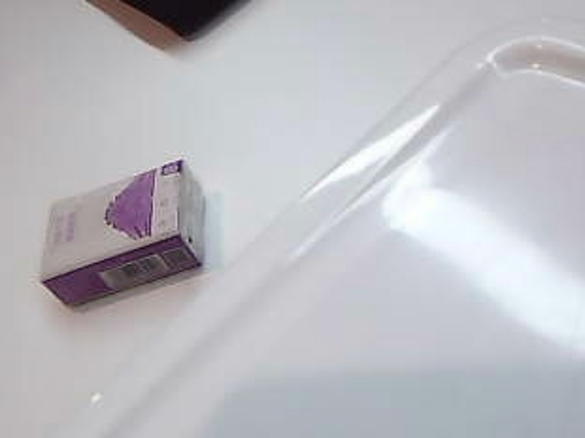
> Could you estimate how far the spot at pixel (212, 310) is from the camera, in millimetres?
Somewhere near 378 mm.
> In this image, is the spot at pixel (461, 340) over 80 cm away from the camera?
Nope.
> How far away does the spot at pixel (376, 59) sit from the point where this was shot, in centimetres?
That's 46 cm.
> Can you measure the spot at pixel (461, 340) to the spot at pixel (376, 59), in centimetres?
Estimated: 19 cm.
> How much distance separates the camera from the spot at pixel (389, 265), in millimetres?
Somewhere near 359 mm.
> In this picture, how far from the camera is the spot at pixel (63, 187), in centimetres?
Approximately 49 cm.
